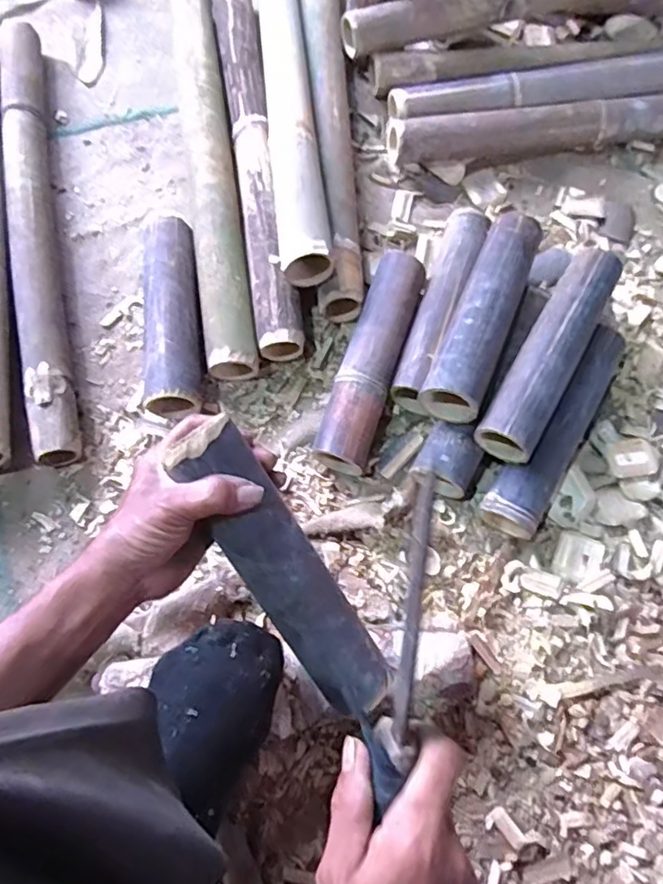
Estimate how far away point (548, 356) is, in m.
0.602
